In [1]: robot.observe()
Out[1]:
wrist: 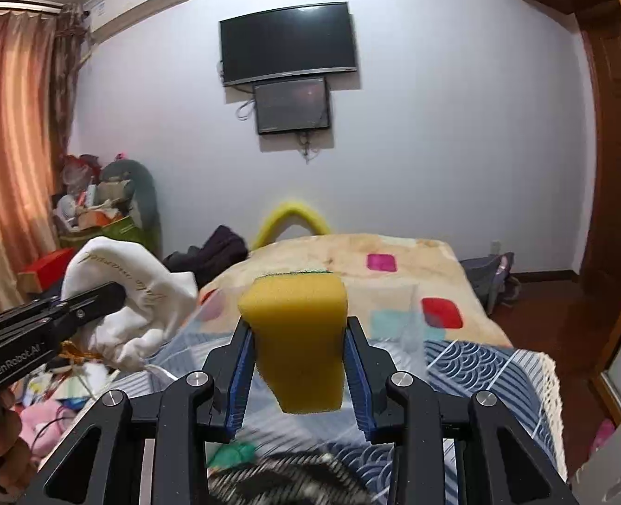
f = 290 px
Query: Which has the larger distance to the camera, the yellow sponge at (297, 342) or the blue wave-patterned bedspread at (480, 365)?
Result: The blue wave-patterned bedspread is more distant.
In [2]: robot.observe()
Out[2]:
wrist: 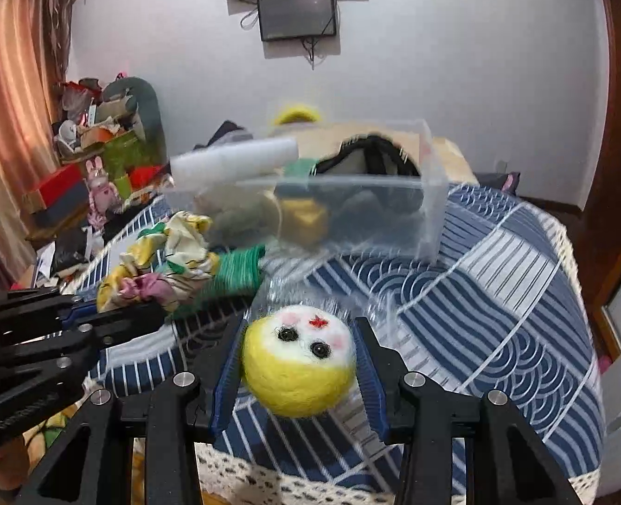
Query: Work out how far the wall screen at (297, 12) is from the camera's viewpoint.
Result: Roughly 3.5 feet.
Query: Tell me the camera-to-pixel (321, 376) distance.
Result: It's about 0.3 feet away.
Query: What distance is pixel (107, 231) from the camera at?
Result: The camera is 2.4 feet from pixel (107, 231).
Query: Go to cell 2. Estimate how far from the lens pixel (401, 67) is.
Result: About 4.1 feet.
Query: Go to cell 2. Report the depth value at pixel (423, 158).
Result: It's roughly 0.9 feet from the lens.
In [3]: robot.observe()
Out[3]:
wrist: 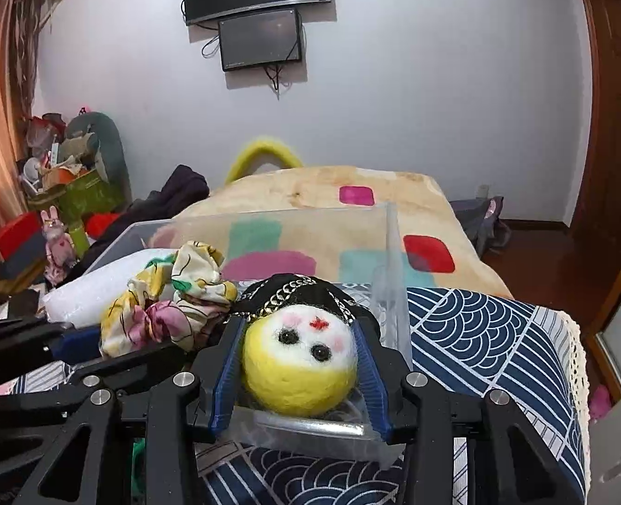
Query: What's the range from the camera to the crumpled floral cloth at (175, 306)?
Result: Maybe 0.4 feet.
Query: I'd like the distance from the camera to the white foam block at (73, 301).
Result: Close to 0.4 feet.
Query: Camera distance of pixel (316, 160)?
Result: It's roughly 4.8 feet from the lens.
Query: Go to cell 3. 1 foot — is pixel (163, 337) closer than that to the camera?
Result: yes
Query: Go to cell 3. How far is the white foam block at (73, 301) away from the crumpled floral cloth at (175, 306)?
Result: roughly 0.3 feet
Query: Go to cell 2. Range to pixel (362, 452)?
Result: Pixel (362, 452) sits about 0.4 feet away.
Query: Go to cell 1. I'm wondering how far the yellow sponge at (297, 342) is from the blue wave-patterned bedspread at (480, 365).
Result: About 0.8 feet apart.
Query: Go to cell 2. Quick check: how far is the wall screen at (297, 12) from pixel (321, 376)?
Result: I'd say 5.2 feet.
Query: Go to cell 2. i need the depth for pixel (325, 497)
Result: 0.3 feet.
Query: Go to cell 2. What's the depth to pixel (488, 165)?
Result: The camera is 4.9 feet from pixel (488, 165).
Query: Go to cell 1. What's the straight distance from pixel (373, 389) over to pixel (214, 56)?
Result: The distance is about 5.9 feet.
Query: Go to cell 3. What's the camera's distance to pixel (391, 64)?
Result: Roughly 3.8 feet from the viewpoint.
